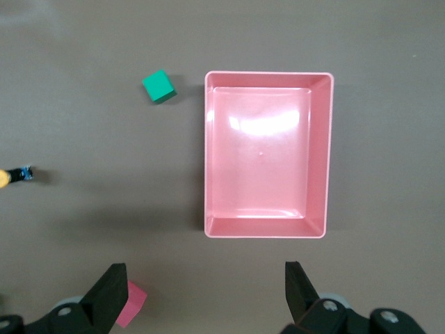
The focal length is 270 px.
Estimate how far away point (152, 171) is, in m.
0.619
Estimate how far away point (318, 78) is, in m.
0.533
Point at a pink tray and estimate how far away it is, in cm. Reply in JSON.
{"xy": [327, 153], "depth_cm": 52.9}
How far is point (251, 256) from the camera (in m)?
0.643
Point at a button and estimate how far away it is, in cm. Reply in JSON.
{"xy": [7, 177], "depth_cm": 54.2}
